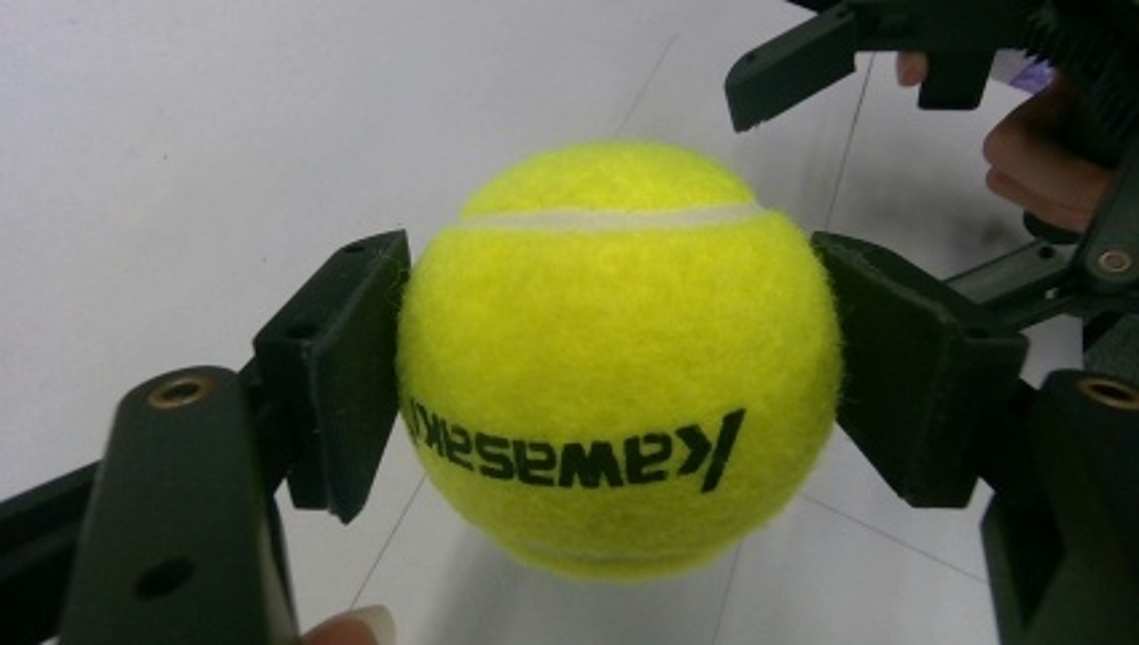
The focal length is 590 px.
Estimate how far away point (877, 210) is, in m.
0.247
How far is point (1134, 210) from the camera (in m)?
0.124
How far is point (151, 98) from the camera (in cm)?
21.5
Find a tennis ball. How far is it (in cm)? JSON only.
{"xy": [619, 361], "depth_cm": 7.0}
